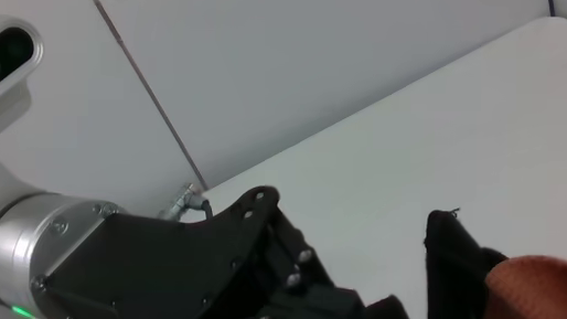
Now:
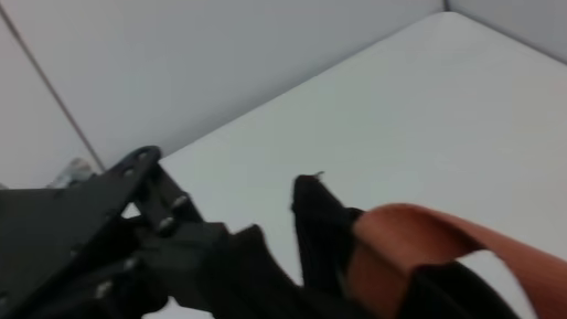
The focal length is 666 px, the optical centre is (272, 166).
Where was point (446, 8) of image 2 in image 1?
[551, 12]
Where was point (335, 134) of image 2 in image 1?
[431, 144]
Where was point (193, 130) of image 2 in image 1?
[284, 137]
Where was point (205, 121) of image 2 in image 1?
[296, 128]
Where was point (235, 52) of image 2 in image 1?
[329, 59]
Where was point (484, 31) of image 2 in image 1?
out of view
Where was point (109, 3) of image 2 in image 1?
[208, 12]
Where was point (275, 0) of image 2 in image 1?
[371, 6]
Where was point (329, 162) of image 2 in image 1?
[425, 174]
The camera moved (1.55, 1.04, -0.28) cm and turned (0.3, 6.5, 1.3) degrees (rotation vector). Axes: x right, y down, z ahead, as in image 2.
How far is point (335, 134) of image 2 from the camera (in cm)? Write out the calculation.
In image 1: (431, 144)
Lens distortion: small
With the camera's turn undone = (431, 144) rotated by (-0.3, -6.5, -1.3) degrees = (352, 145)
Parallax in x = 352 - 335 = 17 px
Pixels from centre = 352 - 272 = 80 px
Depth = (focal length × move right - pixels from centre × move ahead) / parallax = (666 × 1.55 - 80 × (-0.28)) / 17 = (1032.3 - (-22.4)) / 17 = 1054.7 / 17 = 62.0 cm
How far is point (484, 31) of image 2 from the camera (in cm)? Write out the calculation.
In image 1: out of view, so can't triangulate
Estimated depth ≈ 67.8 cm
